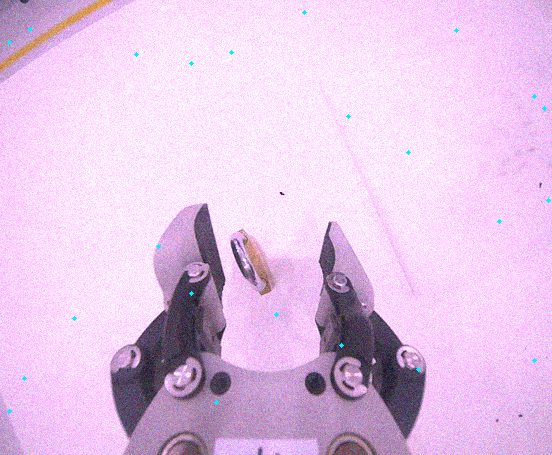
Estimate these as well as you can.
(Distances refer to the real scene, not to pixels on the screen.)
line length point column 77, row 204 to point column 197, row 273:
19 cm
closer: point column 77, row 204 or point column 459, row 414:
point column 459, row 414
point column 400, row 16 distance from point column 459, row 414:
35 cm
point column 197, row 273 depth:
8 cm
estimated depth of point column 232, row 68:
21 cm
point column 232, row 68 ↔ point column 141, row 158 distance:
12 cm
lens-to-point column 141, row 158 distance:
20 cm
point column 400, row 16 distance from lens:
21 cm
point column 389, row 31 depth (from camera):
20 cm
